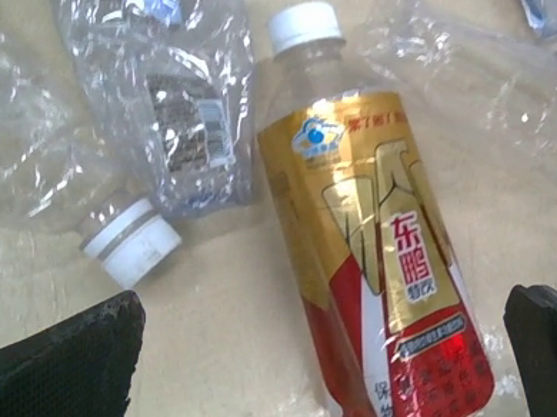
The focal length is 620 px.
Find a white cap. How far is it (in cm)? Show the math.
Pixel: (303, 23)
Endpoints: (268, 33), (336, 17)
Size in the image = √((336 - 268)² + (33 - 17)²) = 70 px
Actual size ≈ 2.9 cm
Depth = focal length · actual size / size in the image = 620 · 2.9 / 70 = 25.7 cm
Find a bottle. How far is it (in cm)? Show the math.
Pixel: (403, 363)
Endpoints: (288, 246), (434, 201)
Size in the image = √((434 - 288)² + (246 - 201)²) = 153 px
Actual size ≈ 6.3 cm
Depth = focal length · actual size / size in the image = 620 · 6.3 / 153 = 25.5 cm
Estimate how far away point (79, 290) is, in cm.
25.9
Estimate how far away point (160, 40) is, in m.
0.249
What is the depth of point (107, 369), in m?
0.123
